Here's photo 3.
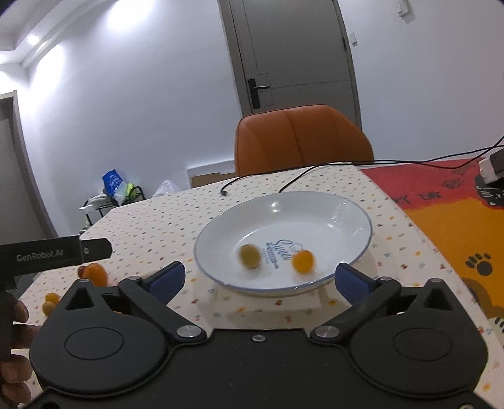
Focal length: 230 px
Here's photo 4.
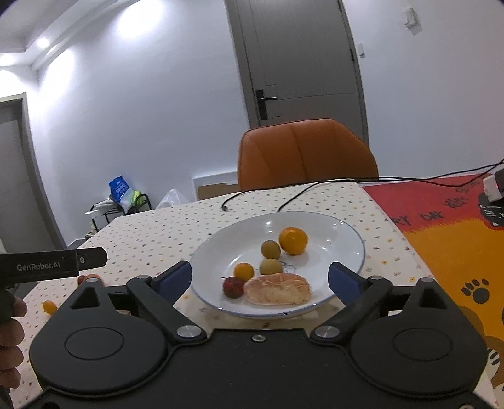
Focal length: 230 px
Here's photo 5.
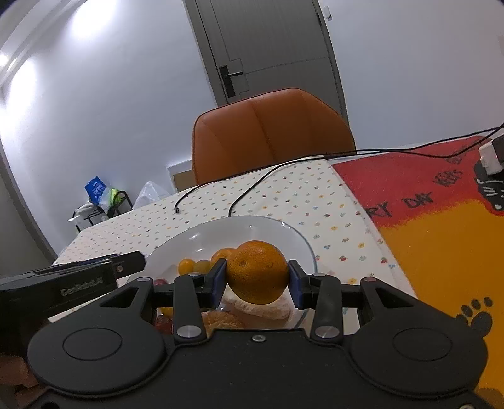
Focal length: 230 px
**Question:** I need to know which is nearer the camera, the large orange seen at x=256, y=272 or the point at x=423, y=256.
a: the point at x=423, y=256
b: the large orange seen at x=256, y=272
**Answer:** b: the large orange seen at x=256, y=272

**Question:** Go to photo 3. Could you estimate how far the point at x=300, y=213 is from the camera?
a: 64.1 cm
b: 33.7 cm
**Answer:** b: 33.7 cm

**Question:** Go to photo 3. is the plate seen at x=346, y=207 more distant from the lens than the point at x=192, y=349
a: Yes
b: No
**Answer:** a: Yes

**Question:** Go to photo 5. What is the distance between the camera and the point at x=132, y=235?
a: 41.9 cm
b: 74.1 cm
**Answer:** a: 41.9 cm

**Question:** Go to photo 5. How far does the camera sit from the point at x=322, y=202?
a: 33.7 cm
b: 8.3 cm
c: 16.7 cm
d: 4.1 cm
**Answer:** a: 33.7 cm

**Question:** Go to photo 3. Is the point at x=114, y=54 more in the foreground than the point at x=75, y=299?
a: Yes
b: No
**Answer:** b: No

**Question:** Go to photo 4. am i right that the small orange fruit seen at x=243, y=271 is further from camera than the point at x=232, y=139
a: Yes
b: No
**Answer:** b: No

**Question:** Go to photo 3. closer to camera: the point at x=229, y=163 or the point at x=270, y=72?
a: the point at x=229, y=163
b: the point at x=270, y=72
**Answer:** b: the point at x=270, y=72

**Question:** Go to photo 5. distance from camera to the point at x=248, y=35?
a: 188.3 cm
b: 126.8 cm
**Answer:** b: 126.8 cm

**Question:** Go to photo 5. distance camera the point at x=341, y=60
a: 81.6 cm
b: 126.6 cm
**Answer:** b: 126.6 cm

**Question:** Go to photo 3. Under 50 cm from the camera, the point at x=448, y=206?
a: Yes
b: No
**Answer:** a: Yes

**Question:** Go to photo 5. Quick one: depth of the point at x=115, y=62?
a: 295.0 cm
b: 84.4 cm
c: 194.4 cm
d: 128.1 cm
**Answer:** d: 128.1 cm

